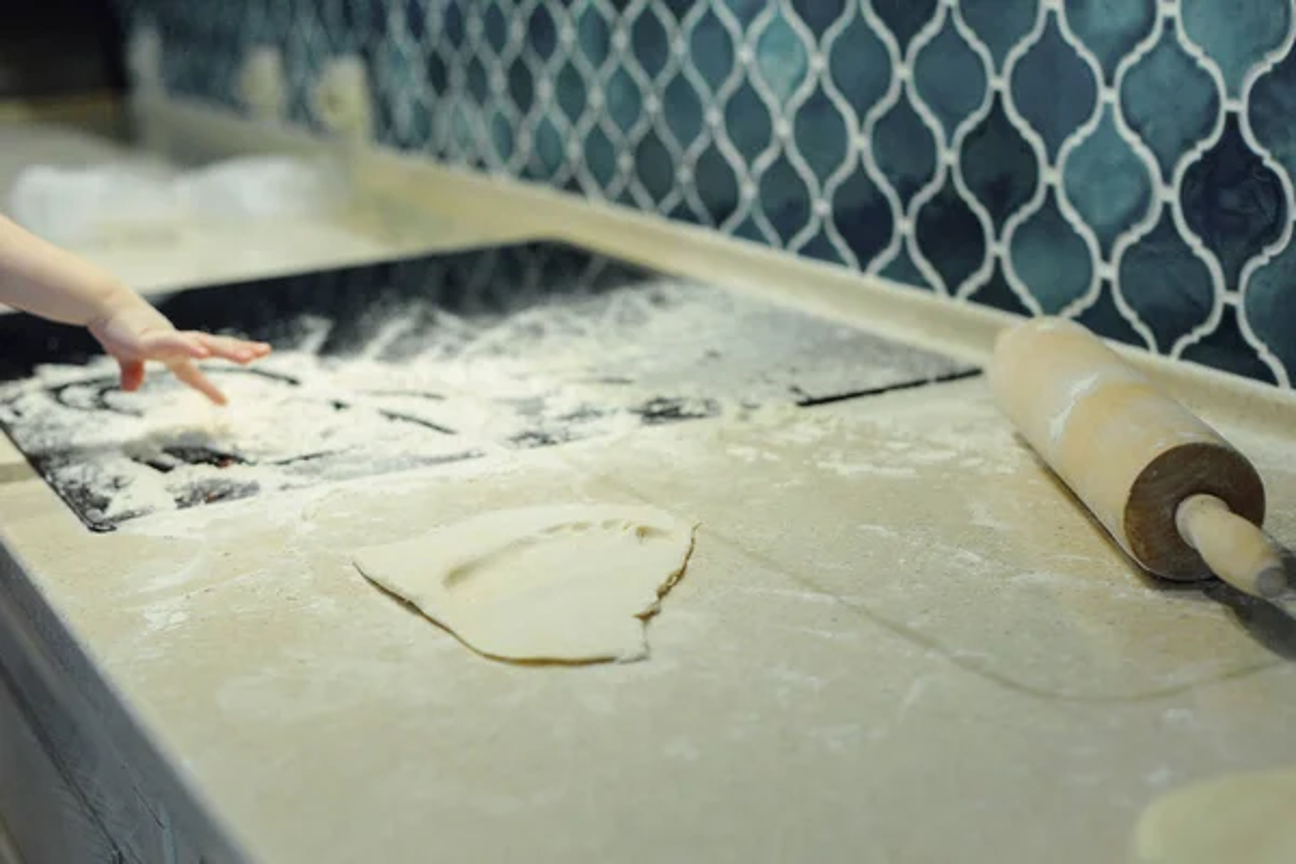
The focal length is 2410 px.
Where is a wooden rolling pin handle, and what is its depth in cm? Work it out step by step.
Position in the image: (1232, 547)
Opposite edges: (1182, 502), (1281, 592)
Span in pixels = √((1281 − 1182)² + (592 − 502)²) = 134 px
True span ≈ 5.3 cm
Depth = focal length × true span ÷ span in pixels = 2410 × 5.3 ÷ 134 = 95.3 cm
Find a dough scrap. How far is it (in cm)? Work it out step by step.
Position in the image: (543, 577)
Opposite edges: (366, 577), (681, 573)
Span in pixels = √((681 − 366)² + (577 − 573)²) = 315 px
True span ≈ 13.3 cm
Depth = focal length × true span ÷ span in pixels = 2410 × 13.3 ÷ 315 = 101.8 cm
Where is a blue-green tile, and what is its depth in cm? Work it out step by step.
Position in the image: (1234, 201)
Opposite edges: (1230, 115), (1236, 286)
Span in pixels = √((1236 − 1230)² + (286 − 115)²) = 171 px
True span ≈ 8.4 cm
Depth = focal length × true span ÷ span in pixels = 2410 × 8.4 ÷ 171 = 118.4 cm
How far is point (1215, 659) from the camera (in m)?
0.936
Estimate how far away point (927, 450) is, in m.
1.170
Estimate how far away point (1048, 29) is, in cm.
127.3
